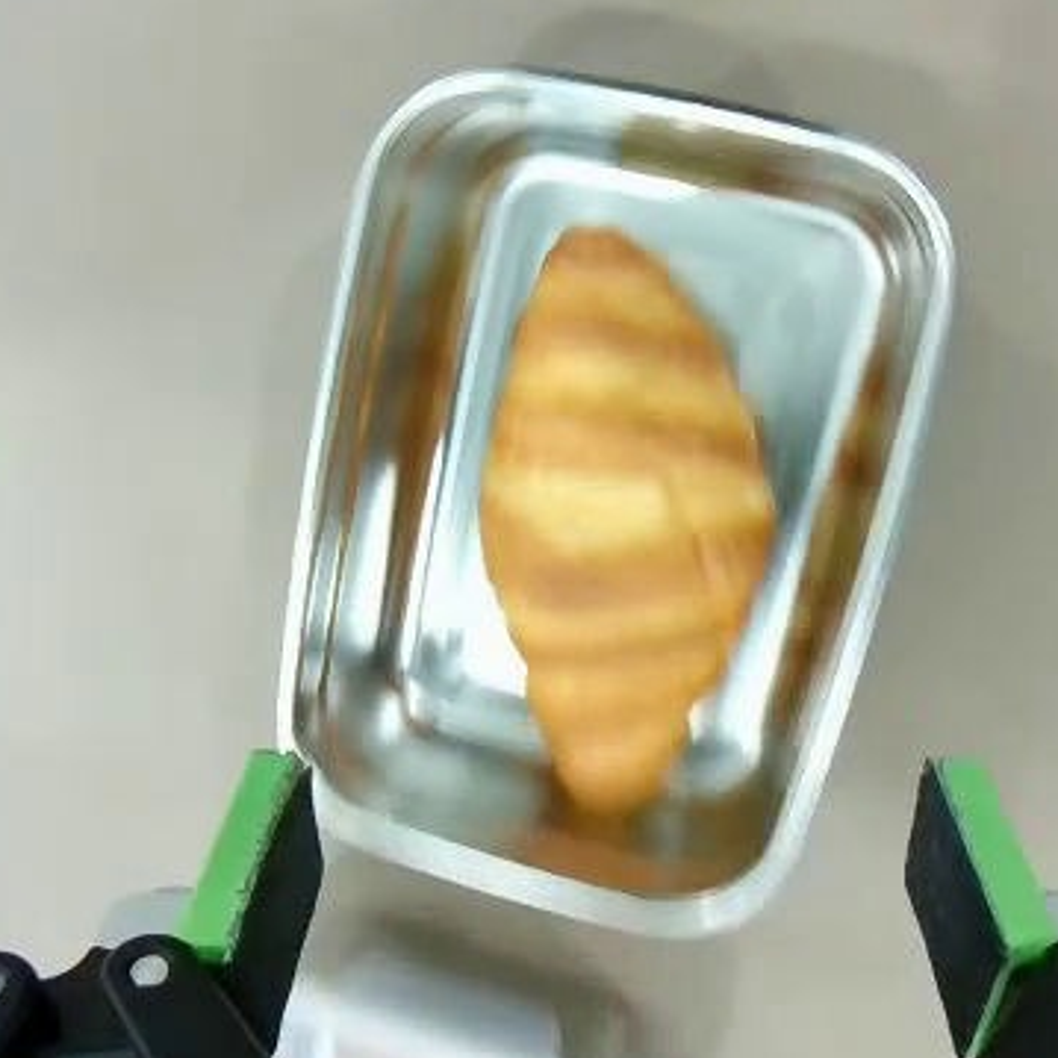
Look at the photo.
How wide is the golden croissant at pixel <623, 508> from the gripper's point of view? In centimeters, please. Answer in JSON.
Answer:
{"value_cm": 6.7}
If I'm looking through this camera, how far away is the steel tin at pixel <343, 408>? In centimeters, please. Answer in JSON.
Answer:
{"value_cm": 23.6}
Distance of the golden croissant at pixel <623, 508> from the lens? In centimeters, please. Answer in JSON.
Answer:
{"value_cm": 23.1}
